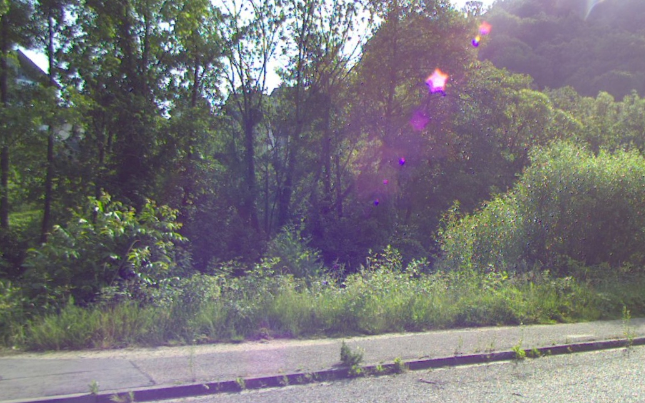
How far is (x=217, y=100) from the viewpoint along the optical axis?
23.0 m

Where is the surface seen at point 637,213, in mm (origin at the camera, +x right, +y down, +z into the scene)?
(7773, 293, 14867)

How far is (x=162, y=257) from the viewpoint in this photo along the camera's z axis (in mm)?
9841

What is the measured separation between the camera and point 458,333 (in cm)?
857

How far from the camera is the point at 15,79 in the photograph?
20.9m

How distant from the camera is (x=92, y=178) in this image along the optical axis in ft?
65.8

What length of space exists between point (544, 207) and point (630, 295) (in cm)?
422

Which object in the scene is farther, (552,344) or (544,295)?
(544,295)

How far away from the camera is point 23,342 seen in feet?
25.4

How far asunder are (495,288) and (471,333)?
293cm

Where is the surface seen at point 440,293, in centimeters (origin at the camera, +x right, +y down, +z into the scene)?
(201, 150, 1030)

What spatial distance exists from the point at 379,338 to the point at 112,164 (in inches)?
498

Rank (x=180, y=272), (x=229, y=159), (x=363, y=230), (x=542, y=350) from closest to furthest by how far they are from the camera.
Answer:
(x=542, y=350) < (x=180, y=272) < (x=363, y=230) < (x=229, y=159)

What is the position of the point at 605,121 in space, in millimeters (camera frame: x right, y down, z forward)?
(15332, -4137, 32982)

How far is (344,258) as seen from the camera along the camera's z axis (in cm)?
1968

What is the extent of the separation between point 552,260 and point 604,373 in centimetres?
983

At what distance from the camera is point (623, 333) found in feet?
28.3

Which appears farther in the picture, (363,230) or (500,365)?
(363,230)

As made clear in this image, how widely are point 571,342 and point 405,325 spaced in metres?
2.36

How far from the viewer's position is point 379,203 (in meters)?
21.0

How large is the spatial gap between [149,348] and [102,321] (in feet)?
3.49

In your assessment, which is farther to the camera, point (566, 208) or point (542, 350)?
point (566, 208)

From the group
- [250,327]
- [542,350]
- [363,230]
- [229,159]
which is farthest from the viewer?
[229,159]
